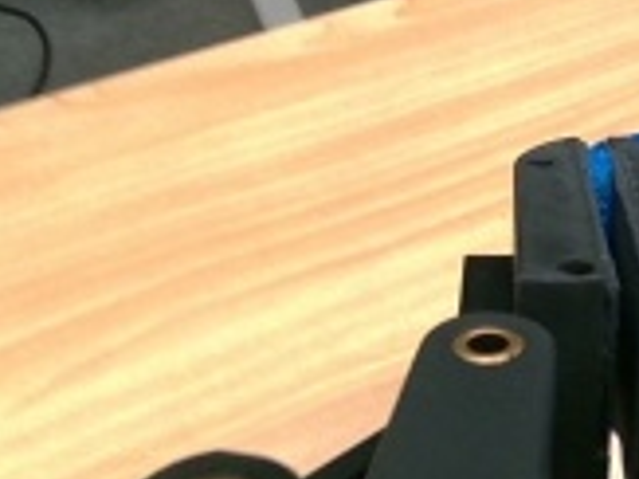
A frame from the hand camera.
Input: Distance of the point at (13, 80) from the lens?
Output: 1.429 metres
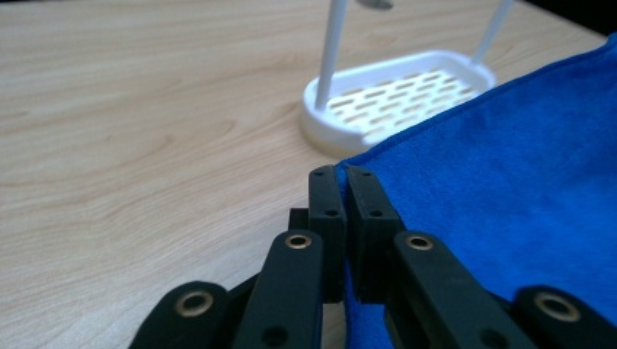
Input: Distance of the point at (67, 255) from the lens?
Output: 0.146 metres
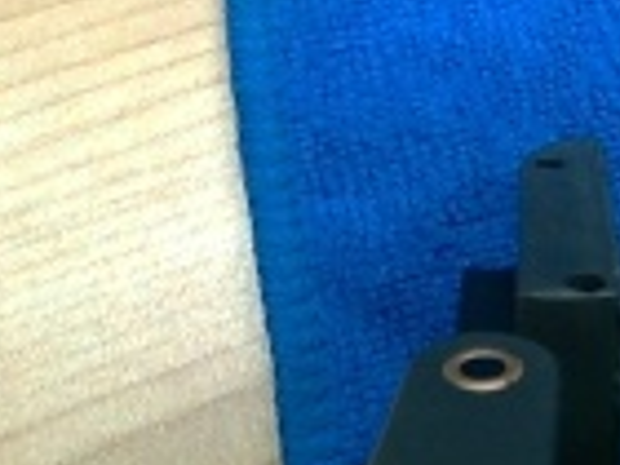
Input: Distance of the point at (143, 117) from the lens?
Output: 0.137 metres
